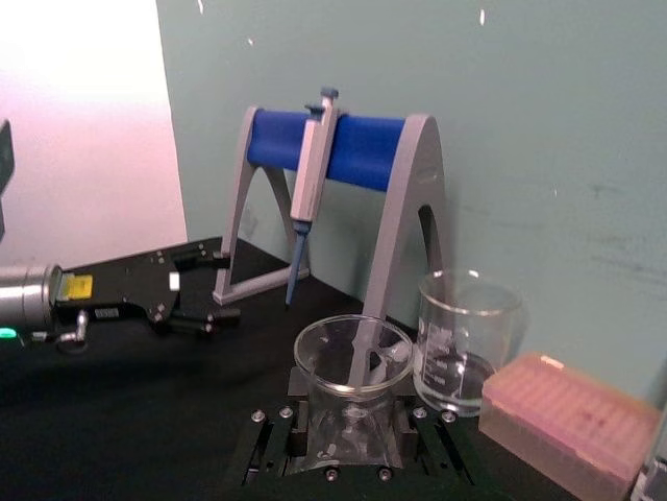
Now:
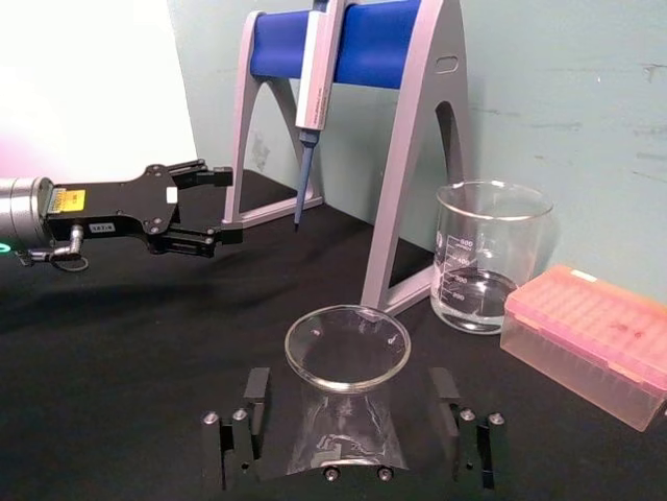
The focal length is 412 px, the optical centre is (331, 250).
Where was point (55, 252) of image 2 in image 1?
[61, 337]
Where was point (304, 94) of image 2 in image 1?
[300, 188]
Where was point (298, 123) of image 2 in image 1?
[293, 213]
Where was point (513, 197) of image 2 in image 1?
[487, 288]
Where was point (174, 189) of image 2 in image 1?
[176, 275]
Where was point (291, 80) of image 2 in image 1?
[285, 169]
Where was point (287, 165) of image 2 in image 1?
[275, 237]
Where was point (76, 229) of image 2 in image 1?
[82, 314]
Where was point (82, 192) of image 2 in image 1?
[90, 278]
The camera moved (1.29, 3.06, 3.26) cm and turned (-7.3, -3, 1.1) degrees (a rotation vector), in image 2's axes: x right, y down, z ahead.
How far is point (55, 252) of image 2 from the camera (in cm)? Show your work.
Same point in image 1: (61, 337)
Lens distortion: small
Without the rotation = (61, 337) rotated by (7.3, 3, -1.1) degrees = (97, 286)
Disparity in x = 97 - 55 = 42 px
Pixels from centre = 97 - 331 = -234 px
Depth = (focal length * move right - pixels from centre * move ahead) / disparity = (412 * 1.29 - (-234) * 3.26) / 42 = (531.48 - (-762.84)) / 42 = 1294.32 / 42 = 30.8 cm
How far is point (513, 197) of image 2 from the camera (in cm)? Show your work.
Same point in image 1: (487, 288)
Lens distortion: small
Without the rotation = (487, 288) rotated by (7.3, 3, -1.1) degrees = (512, 232)
Disparity in y = 232 - 197 = 35 px
Pixels from centre = 232 - 250 = -18 px
Depth = (focal length * move down - pixels from centre * move ahead) / disparity = (412 * 3.06 - (-18) * 3.26) / 35 = (1260.72 - (-58.68)) / 35 = 1319.4 / 35 = 37.7 cm
